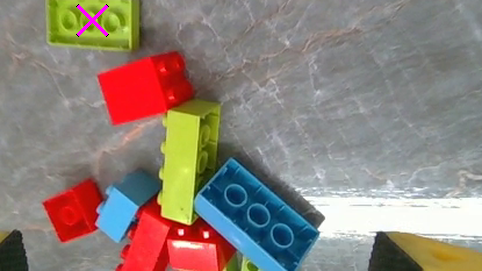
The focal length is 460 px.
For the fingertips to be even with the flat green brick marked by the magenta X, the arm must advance 8 inches.
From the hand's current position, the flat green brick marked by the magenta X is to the left.
